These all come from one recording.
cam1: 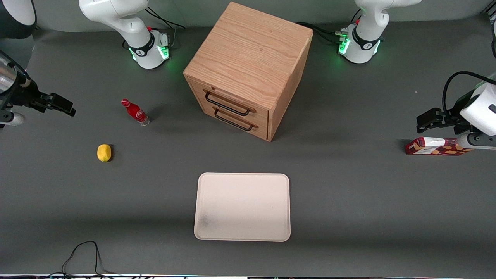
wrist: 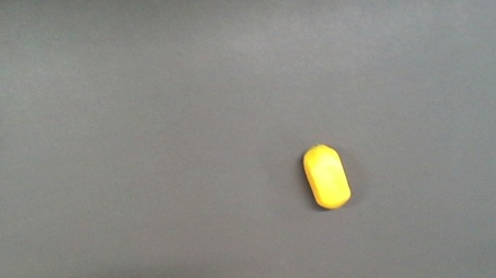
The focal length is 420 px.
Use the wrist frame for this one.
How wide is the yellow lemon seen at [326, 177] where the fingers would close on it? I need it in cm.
Measured across, the yellow lemon seen at [326, 177] comes to 4.9 cm.
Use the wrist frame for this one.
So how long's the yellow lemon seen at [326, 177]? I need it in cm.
The longest measurement of the yellow lemon seen at [326, 177] is around 8.1 cm.
